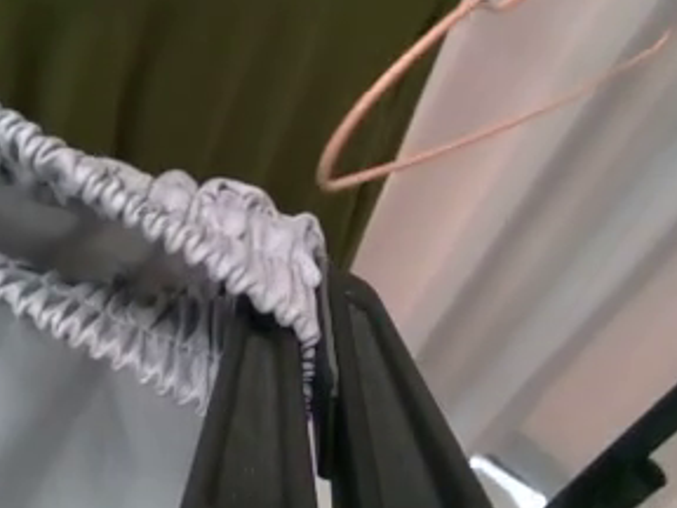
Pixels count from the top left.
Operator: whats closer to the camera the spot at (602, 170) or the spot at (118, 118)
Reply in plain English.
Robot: Should be the spot at (118, 118).
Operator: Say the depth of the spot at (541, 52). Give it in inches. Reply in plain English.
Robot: The camera is 43.4 inches from the spot at (541, 52).
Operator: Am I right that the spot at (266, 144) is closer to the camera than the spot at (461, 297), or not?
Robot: yes
